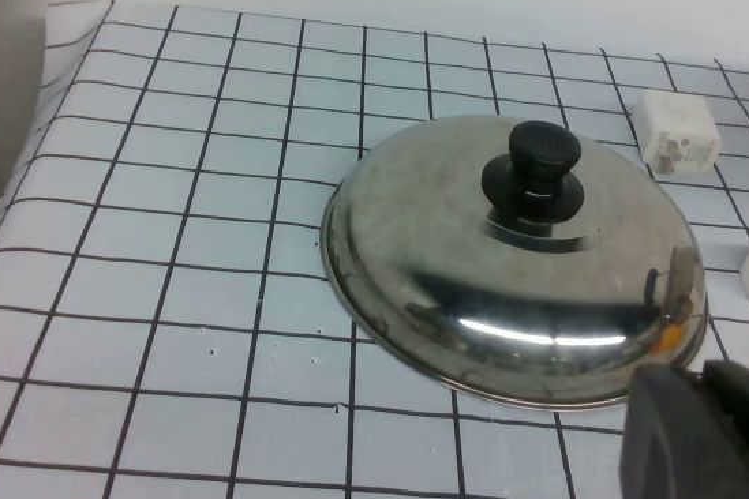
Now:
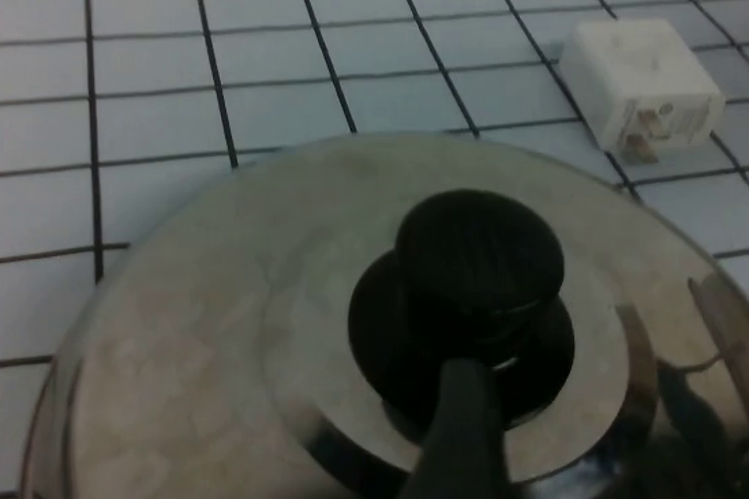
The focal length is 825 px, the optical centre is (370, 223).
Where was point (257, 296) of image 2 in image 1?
[443, 160]
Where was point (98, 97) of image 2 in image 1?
[366, 83]
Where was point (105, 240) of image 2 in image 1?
[364, 146]
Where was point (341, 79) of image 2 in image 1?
[499, 99]
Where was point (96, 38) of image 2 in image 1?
[367, 55]
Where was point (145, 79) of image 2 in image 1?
[390, 80]
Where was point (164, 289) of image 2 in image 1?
[401, 152]
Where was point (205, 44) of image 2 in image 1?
[425, 68]
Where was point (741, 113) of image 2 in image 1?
[741, 162]
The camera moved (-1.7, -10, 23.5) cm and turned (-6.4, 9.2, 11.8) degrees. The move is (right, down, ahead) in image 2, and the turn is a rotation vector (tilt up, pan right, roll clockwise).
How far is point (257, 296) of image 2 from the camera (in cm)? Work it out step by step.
Same point in image 1: (443, 160)
Lens distortion: small
Without the rotation = (443, 160) rotated by (6.4, -9.2, -11.8) degrees = (287, 66)
Shift in y = 66 − 296 = -230 px
Pixels from centre = 66 − 223 = -157 px
Depth = (focal length × move down − pixels from centre × move ahead) / shift = (825 × (-10) − (-157) × 23.5) / (-230) = (-8250 − (-3689.5)) / (-230) = -4560.5 / (-230) = 19.8 cm
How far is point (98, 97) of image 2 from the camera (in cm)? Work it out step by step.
Same point in image 1: (366, 83)
Lens distortion: small
Without the rotation = (366, 83) rotated by (6.4, -9.2, -11.8) degrees = (191, 1)
Shift in y = 1 − 97 = -96 px
Pixels from centre = 1 − 223 = -222 px
Depth = (focal length × move down − pixels from centre × move ahead) / shift = (825 × (-10) − (-222) × 23.5) / (-96) = (-8250 − (-5217)) / (-96) = -3033 / (-96) = 31.6 cm
